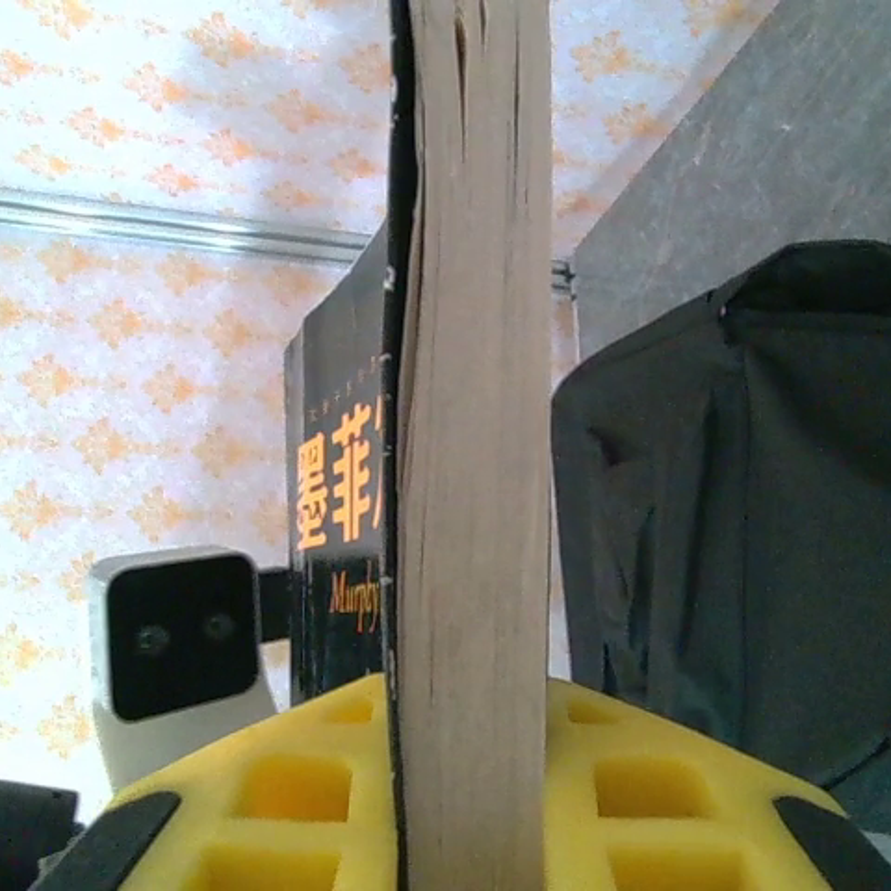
Increasing the gripper's distance from the dark bag at [765, 539] requires a lateral move to the left.
depth from camera, the pale page block at [468, 466] vs the dark bag at [765, 539]: closer
Horizontal move in the image needed to bring the pale page block at [468, 466] to the dark bag at [765, 539]: right.
